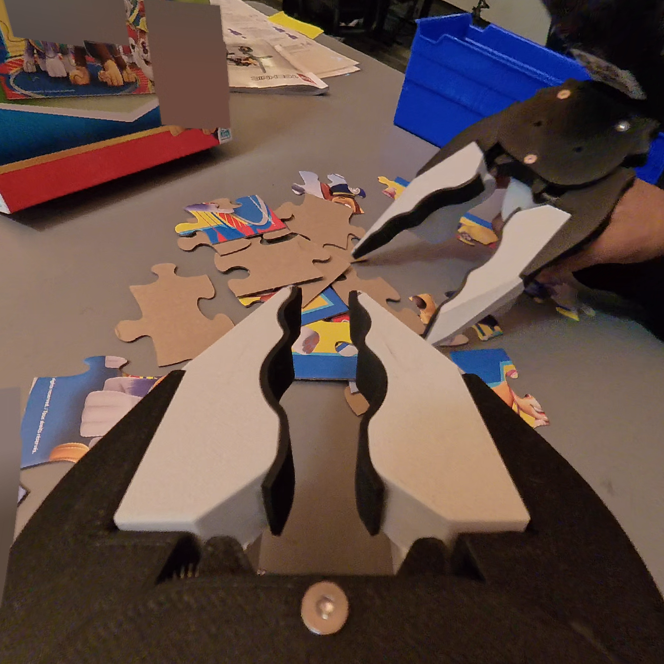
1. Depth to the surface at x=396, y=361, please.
9.9 cm
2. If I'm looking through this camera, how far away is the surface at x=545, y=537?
6.2 cm
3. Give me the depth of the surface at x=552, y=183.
21.2 cm
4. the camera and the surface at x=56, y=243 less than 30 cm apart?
yep
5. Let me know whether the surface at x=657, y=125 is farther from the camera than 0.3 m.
nope
